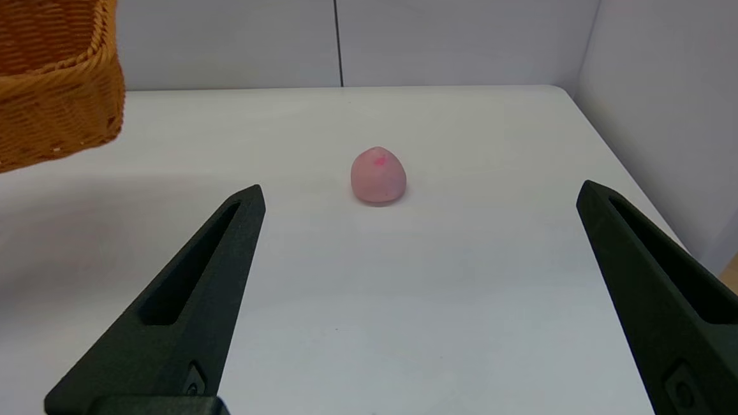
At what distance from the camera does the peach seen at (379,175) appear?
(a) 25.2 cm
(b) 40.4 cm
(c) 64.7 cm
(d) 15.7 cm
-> (b) 40.4 cm
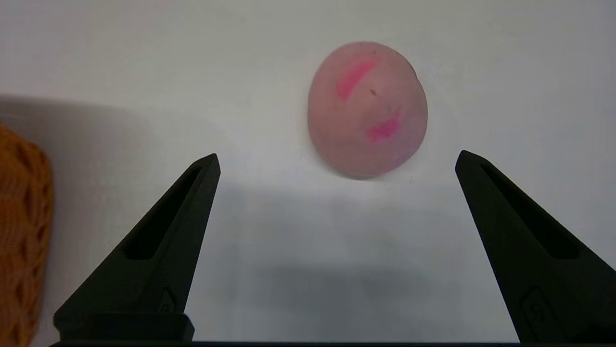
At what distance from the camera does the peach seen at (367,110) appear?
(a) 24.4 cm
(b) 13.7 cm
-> (b) 13.7 cm
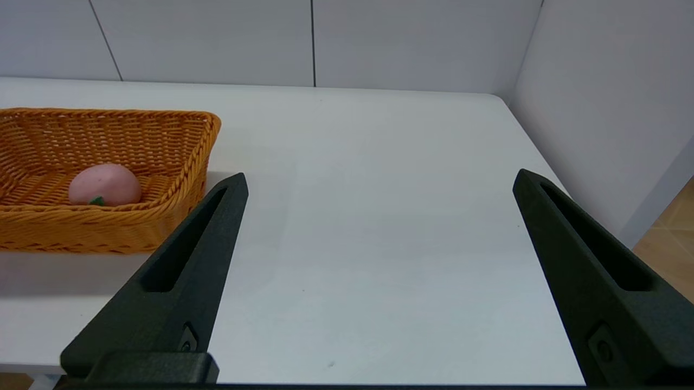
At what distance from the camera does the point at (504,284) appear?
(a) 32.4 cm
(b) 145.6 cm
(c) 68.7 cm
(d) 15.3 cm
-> (a) 32.4 cm
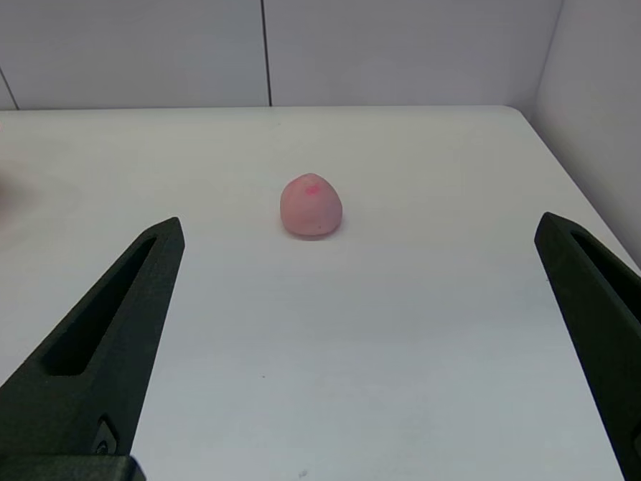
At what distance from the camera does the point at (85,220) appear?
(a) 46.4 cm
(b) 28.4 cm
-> (a) 46.4 cm
